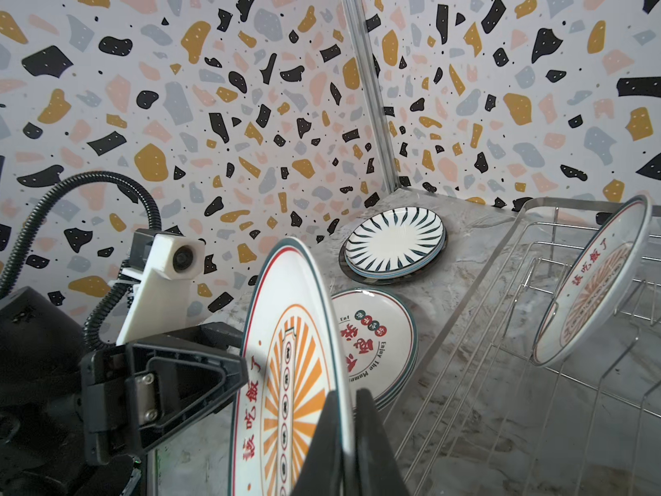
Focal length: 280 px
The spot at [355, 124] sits 76.0 cm from the camera.
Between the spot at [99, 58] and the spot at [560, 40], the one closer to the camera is the spot at [560, 40].
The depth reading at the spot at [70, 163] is 52.0 cm.
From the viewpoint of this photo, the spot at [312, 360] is 13.5 cm away.
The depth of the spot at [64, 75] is 48.9 cm.
